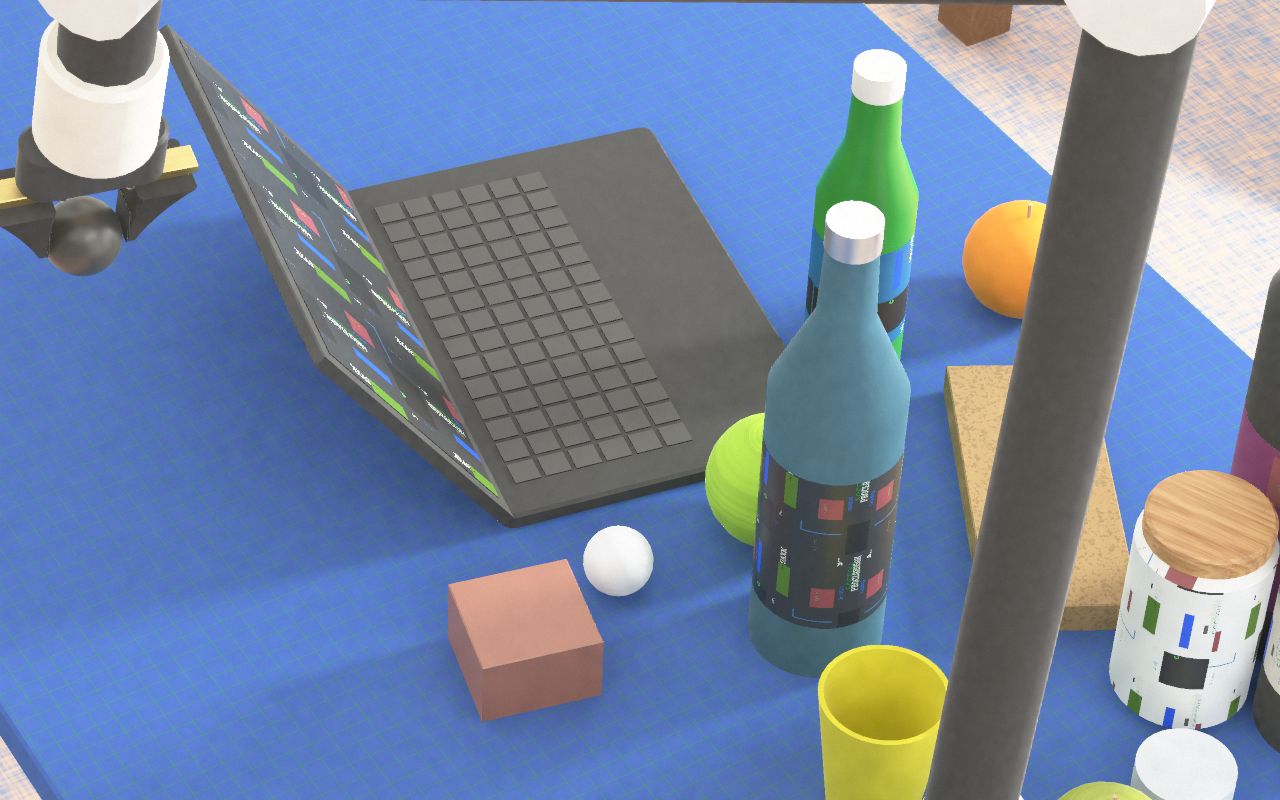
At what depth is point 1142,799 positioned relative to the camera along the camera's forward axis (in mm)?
1809

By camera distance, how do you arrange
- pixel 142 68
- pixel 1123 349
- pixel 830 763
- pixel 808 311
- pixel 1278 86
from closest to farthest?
pixel 1123 349
pixel 142 68
pixel 830 763
pixel 808 311
pixel 1278 86

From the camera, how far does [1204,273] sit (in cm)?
362.9

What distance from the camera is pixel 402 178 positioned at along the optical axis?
7.391ft

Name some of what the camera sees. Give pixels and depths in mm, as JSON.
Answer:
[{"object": "laptop", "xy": [508, 306], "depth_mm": 2146}, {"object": "bottle", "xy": [830, 464], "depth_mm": 1835}]

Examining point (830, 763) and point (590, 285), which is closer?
point (830, 763)

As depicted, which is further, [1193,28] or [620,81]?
[620,81]

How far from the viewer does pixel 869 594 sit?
75.37 inches

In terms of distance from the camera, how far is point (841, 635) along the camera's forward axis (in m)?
1.926

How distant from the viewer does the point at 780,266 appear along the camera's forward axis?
2202 millimetres

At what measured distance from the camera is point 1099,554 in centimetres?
199.5

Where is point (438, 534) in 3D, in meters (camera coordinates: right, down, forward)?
(-0.116, 0.078, 2.019)

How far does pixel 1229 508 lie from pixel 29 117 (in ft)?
2.829

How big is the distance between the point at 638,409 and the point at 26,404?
1.197ft

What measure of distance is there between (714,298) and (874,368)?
0.358 metres

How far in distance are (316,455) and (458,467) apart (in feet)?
0.405

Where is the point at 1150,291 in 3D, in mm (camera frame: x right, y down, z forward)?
(320, -68, 2197)

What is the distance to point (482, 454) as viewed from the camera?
2.051 meters
